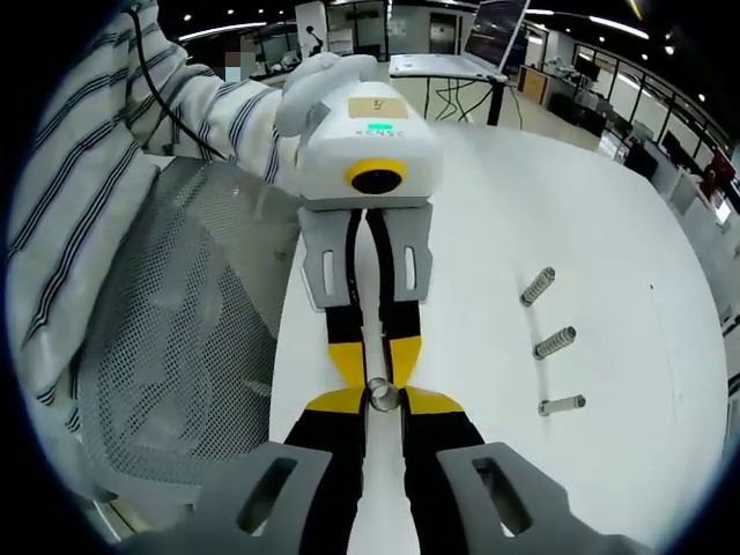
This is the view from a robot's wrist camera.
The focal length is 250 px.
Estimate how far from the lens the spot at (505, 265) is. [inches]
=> Approximately 10.4in.
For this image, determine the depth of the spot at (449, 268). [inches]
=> 10.4in.
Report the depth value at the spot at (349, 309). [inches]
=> Close to 5.6in.
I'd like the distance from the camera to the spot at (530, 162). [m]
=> I'd say 0.395m.
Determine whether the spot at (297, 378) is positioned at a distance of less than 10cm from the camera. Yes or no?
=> no
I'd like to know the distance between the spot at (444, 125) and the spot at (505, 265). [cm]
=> Just about 41.1cm.
